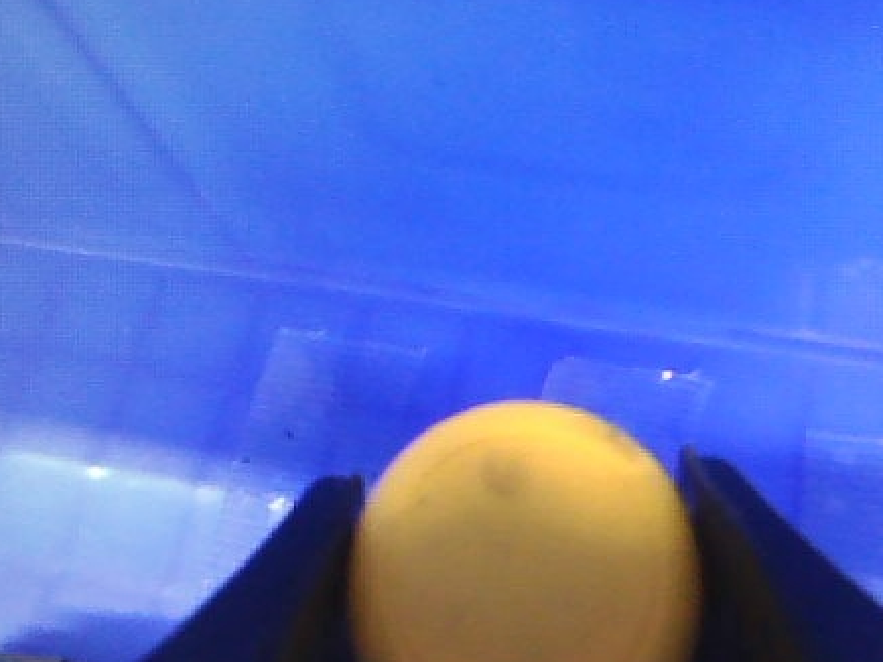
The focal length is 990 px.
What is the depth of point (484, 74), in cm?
11.9
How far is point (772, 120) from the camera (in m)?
0.115
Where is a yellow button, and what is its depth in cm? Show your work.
Pixel: (524, 561)
Opposite edges: (350, 589), (699, 589)
Size in the image = 699 − 350 = 349 px
True size ≈ 3.4 cm
Distance from the camera = focal length × true size ÷ size in the image = 990 × 3.4 ÷ 349 = 9.6 cm
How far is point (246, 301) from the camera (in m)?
0.190
